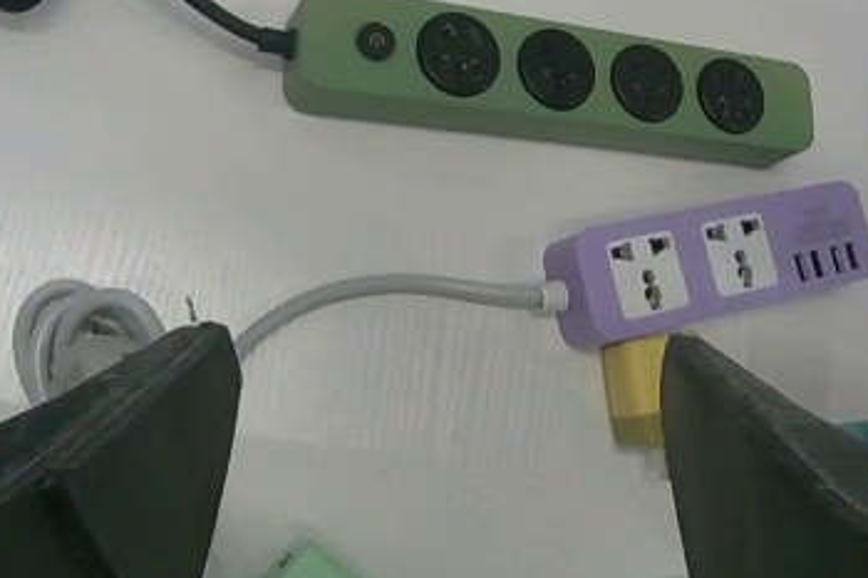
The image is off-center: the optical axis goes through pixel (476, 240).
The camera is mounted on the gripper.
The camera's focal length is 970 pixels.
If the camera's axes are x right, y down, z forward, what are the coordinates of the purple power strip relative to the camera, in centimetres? 7.6, 1.4, 41.3
